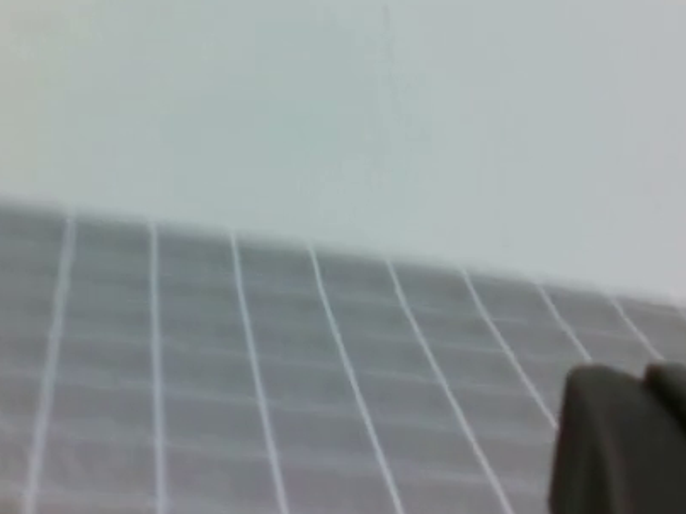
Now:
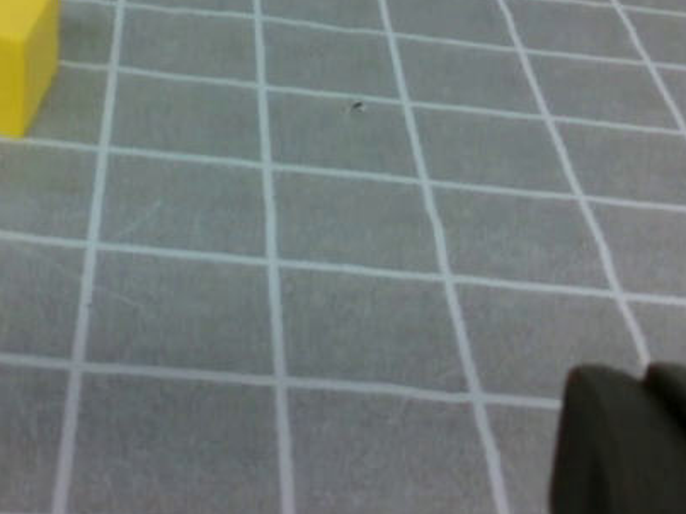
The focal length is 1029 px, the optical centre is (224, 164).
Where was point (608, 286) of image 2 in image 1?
out of view
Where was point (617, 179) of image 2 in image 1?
out of view
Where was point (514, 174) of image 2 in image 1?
out of view
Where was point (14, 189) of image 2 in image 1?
out of view
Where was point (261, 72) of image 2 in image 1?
out of view
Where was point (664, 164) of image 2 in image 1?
out of view
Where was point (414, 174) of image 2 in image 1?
out of view
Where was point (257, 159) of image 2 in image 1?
out of view
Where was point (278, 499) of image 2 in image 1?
out of view
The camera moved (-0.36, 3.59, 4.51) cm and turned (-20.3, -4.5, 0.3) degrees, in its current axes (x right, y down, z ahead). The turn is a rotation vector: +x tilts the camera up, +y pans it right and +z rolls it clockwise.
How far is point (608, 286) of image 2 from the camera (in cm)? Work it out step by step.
Same point in image 1: out of view, so can't triangulate
Depth ≈ 29.0 cm
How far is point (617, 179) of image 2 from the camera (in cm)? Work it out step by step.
Same point in image 1: out of view, so can't triangulate
Depth ≈ 32.7 cm
